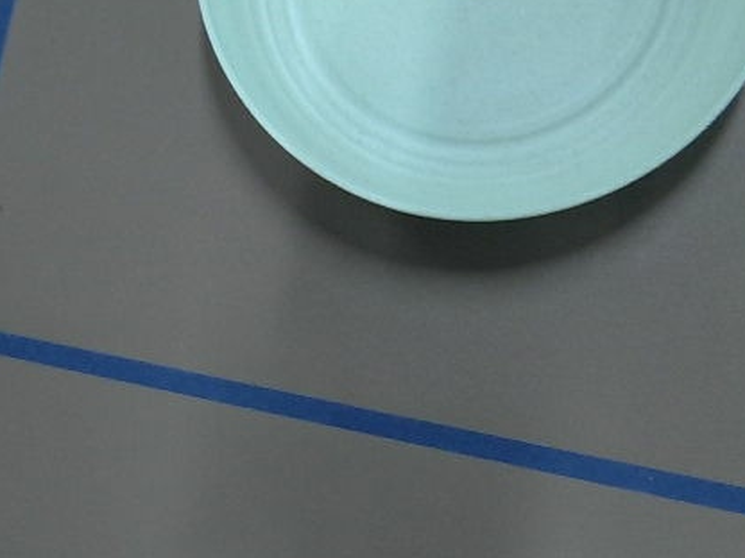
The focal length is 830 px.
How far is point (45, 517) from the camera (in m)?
0.35
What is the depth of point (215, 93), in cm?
35.6
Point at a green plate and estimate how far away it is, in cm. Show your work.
Pixel: (459, 83)
Edge pixels: (233, 84), (742, 84)
Apparent size = 742 - 233 = 509 px
Actual size: about 19.1 cm
Distance = focal length * actual size / apparent size = 830 * 19.1 / 509 = 31.1 cm
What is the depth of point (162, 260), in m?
0.35
